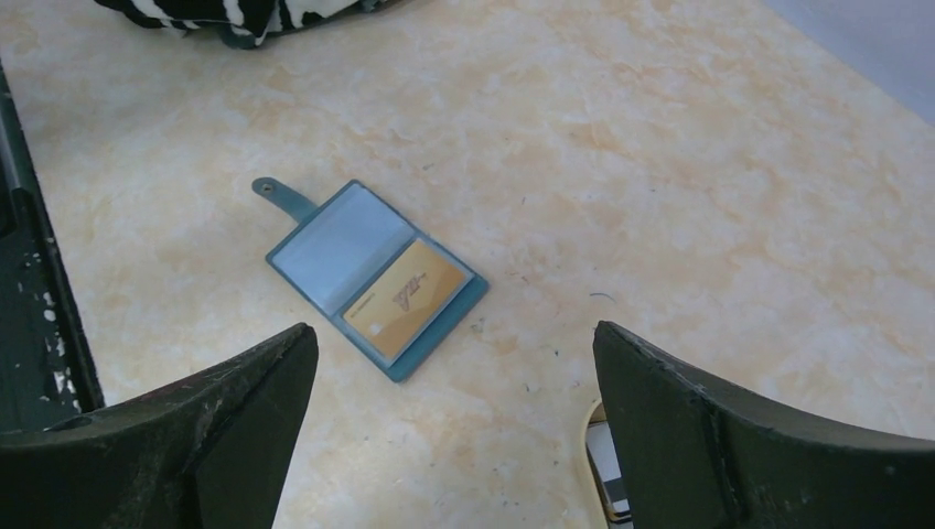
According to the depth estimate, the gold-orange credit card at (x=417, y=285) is 371mm from the camera.
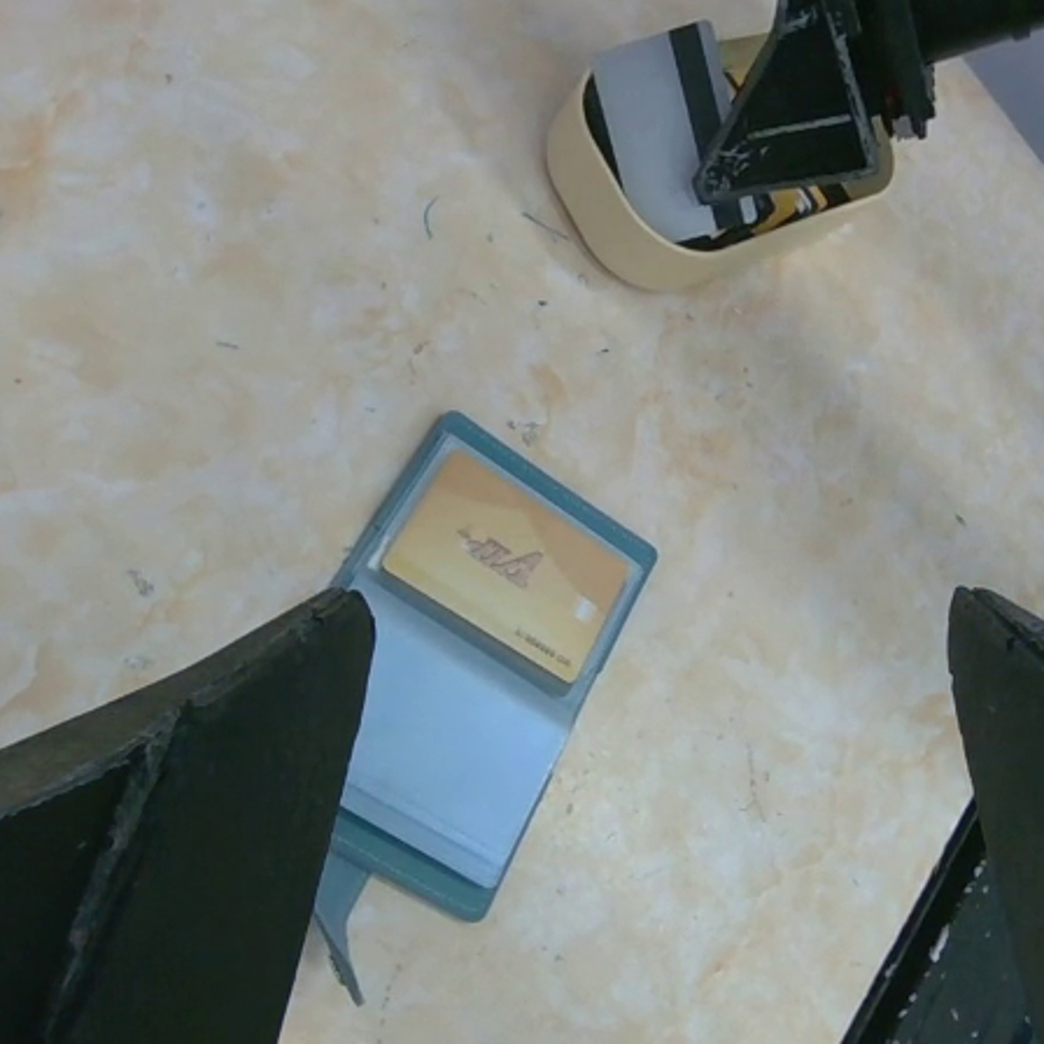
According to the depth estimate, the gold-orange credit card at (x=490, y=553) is 379mm from the camera.
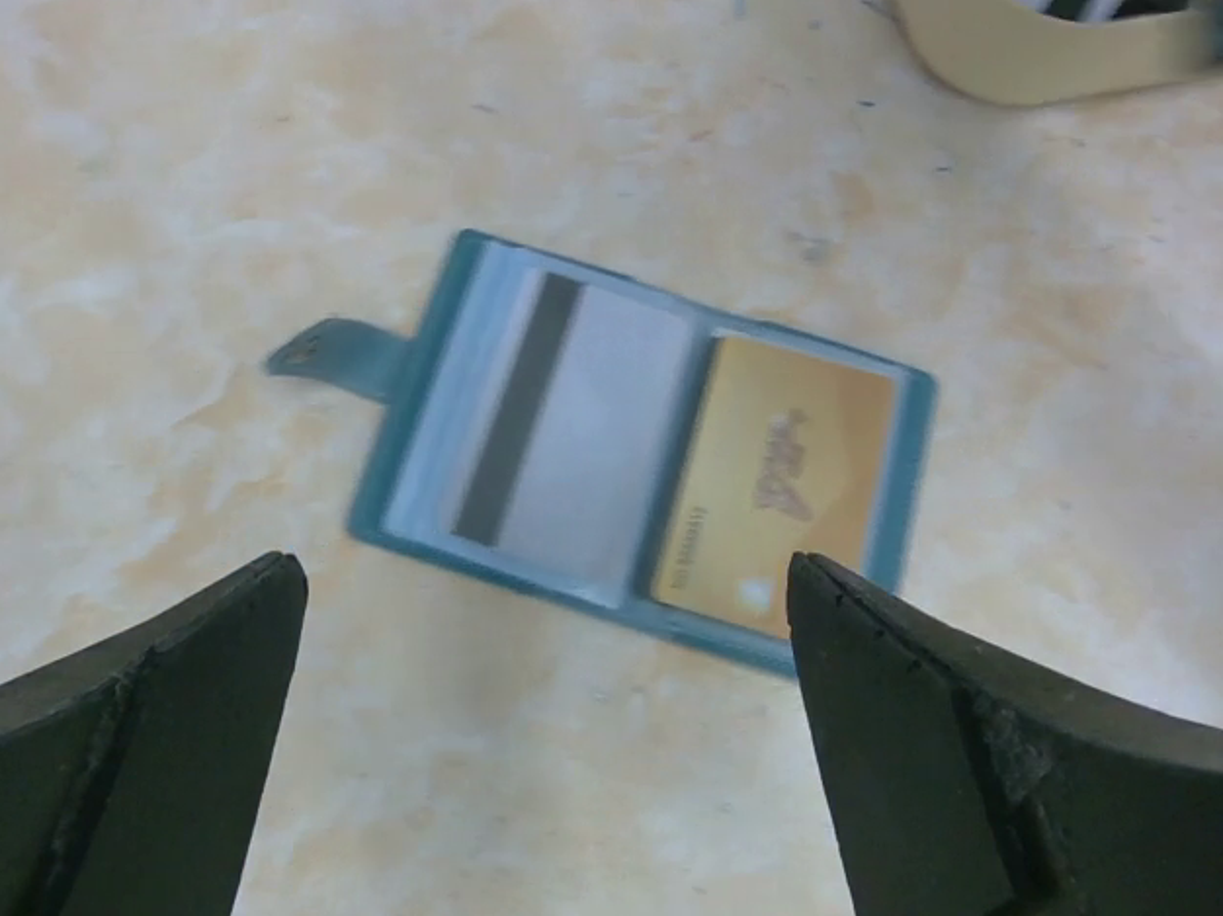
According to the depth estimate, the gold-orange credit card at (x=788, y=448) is 251mm from the camera.
